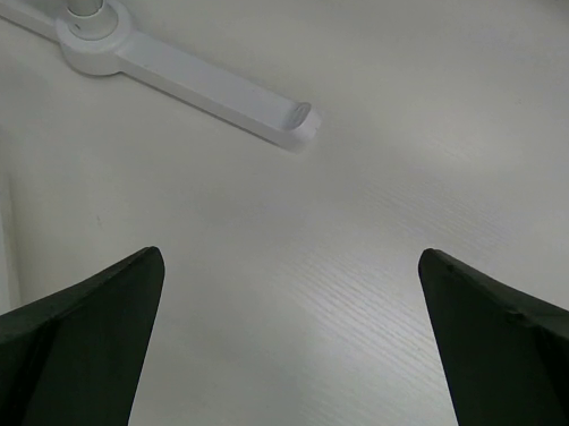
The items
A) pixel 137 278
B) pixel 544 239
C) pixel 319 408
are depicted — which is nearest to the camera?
pixel 137 278

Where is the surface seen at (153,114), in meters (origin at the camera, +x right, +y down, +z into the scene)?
(-0.102, -0.076, 0.346)

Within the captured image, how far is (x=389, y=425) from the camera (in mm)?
295

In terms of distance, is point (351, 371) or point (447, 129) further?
point (447, 129)

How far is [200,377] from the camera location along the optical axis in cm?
29.9

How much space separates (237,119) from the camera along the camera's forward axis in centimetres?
33.5

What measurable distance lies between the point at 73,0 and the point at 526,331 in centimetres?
33.4

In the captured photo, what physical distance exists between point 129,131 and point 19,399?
29.3 centimetres

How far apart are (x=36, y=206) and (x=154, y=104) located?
0.375ft

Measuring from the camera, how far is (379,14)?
37.7cm

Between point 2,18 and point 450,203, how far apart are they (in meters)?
0.389

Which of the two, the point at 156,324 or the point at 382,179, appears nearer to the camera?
the point at 156,324

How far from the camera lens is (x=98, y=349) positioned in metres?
0.102

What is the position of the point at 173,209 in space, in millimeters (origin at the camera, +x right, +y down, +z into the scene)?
(-81, -3, 327)

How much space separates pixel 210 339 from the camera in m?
0.305

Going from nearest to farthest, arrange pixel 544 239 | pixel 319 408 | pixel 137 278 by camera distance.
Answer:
1. pixel 137 278
2. pixel 319 408
3. pixel 544 239

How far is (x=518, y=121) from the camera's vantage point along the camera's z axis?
1.170 ft

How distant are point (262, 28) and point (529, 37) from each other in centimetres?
23.6

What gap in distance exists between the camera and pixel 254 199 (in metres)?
0.331

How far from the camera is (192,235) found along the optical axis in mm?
323

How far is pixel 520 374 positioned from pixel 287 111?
0.886 feet

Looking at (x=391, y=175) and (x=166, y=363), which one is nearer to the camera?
(x=166, y=363)

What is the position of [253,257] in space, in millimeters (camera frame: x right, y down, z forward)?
(-22, 32, 320)
